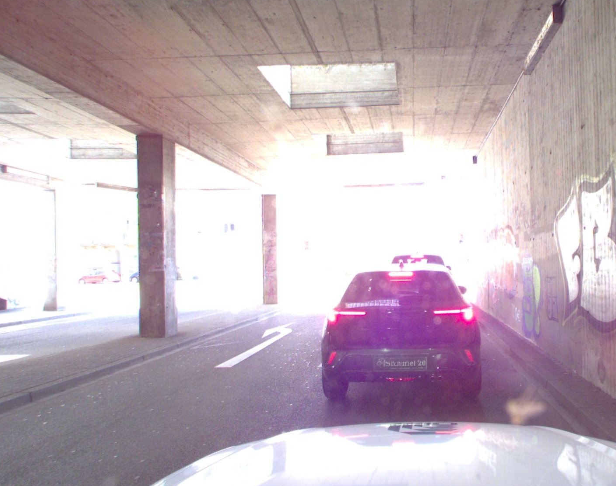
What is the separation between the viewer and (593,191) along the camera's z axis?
4137 mm

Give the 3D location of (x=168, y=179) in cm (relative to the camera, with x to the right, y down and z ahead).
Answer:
(-266, -126, 982)

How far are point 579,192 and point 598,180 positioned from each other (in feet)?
1.95

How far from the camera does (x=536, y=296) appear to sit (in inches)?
252

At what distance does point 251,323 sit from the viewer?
11.7 m

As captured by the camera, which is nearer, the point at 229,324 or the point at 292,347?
the point at 292,347

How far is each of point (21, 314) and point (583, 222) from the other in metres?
18.6

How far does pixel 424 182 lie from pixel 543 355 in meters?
12.3

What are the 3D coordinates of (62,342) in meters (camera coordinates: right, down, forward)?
(-4.76, 2.05, 10.20)

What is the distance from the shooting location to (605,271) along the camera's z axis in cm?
389

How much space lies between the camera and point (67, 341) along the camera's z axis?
1032cm

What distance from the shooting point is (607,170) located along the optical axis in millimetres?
3834

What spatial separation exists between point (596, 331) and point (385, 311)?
2407mm

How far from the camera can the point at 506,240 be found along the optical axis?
8.61 m

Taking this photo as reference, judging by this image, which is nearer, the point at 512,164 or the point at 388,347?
the point at 388,347

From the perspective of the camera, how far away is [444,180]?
15.9 m

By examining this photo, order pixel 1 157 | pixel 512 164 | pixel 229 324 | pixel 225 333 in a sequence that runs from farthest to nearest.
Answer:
pixel 1 157 > pixel 229 324 > pixel 225 333 > pixel 512 164

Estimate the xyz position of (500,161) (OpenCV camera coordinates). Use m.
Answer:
(4.48, -1.88, 9.17)

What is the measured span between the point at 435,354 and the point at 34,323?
576 inches

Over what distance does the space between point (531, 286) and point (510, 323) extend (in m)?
1.96

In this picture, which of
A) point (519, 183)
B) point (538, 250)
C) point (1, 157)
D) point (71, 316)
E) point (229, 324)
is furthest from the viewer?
point (71, 316)

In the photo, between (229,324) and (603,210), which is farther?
(229,324)

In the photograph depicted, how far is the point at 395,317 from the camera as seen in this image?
424 centimetres
